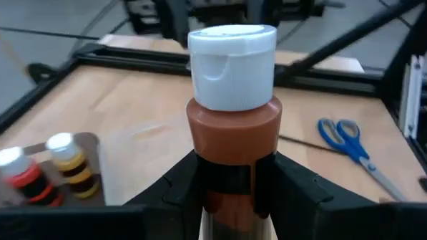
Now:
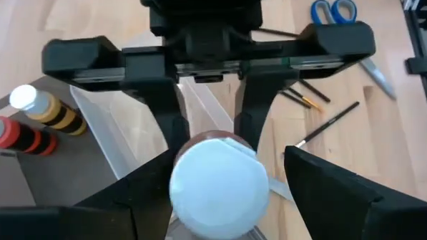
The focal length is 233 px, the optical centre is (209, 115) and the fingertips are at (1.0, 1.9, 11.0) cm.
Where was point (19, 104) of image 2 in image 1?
[52, 147]
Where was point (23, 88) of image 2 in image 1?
[62, 135]
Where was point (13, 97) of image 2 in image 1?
[52, 139]
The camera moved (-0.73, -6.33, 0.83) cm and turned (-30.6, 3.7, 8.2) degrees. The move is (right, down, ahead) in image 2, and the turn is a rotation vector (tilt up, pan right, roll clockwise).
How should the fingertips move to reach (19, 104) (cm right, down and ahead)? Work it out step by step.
Same point in image 1: (52, 147)
Lens distortion: small
With the camera's turn undone = (52, 147) rotated by (30.6, -3.7, -8.2) degrees = (18, 43)
Disparity in y = 43 - 104 = -61 px
Pixels from centre = 43 - 115 = -72 px
Depth = (focal length × move down - pixels from centre × move ahead) / disparity = (233 × (-6.33) - (-72) × 0.83) / (-61) = (-1474.89 - (-59.76)) / (-61) = -1415.13 / (-61) = 23.2 cm
Right of the camera ≈ -19.2 cm
Down from the camera ≈ -1.1 cm
From the fingertips = (right, down, depth) - fingertips = (-19.2, -1.1, 23.2) - (1.0, 1.9, 11.0) = (-20.2, -3.0, 12.2) cm
Between the fingers? no
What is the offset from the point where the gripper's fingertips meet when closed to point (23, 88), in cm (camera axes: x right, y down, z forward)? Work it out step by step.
Same point in image 1: (62, 135)
Lens distortion: small
With the camera's turn undone = (62, 135) rotated by (30.6, -3.7, -8.2) degrees = (22, 28)
Disparity in y = 28 - 88 = -60 px
Pixels from centre = 28 - 115 = -87 px
Depth = (focal length × move down - pixels from centre × move ahead) / disparity = (233 × (-6.33) - (-87) × 0.83) / (-60) = (-1474.89 - (-72.21)) / (-60) = -1402.68 / (-60) = 23.4 cm
Right of the camera ≈ -19.0 cm
Down from the camera ≈ -2.8 cm
From the fingertips = (right, down, depth) - fingertips = (-19.0, -2.8, 23.4) - (1.0, 1.9, 11.0) = (-20.0, -4.7, 12.4) cm
Between the fingers? no
